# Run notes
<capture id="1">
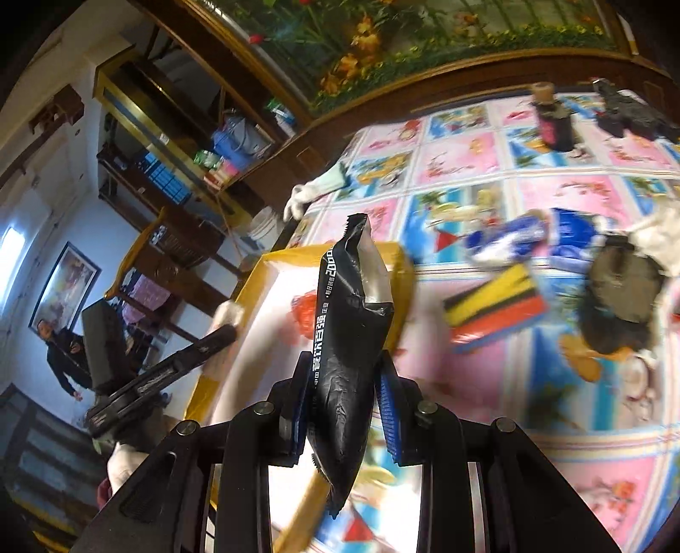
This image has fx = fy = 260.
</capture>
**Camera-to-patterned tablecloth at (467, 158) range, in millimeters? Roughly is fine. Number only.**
317

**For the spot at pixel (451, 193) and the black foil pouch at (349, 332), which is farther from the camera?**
spot at pixel (451, 193)

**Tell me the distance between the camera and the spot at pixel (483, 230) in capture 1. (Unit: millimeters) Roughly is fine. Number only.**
240

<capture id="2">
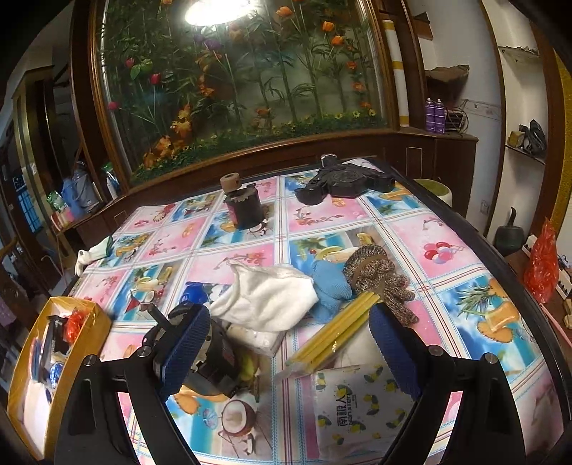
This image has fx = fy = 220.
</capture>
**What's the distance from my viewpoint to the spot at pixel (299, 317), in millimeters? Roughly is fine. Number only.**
167

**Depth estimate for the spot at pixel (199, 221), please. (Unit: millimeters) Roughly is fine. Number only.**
434

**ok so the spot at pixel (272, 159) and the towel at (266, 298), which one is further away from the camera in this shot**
spot at pixel (272, 159)

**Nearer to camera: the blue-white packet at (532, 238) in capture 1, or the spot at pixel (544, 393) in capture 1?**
spot at pixel (544, 393) in capture 1

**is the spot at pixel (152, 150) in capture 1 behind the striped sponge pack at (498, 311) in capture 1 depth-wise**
Yes

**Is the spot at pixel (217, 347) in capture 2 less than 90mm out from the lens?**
No

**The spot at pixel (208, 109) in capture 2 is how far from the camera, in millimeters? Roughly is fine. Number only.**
1024

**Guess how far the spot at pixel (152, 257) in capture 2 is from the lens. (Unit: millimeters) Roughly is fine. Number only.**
354

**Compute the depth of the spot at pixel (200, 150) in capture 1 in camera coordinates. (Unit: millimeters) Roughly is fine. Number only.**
1625

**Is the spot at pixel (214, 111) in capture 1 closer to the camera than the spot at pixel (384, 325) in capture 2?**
No

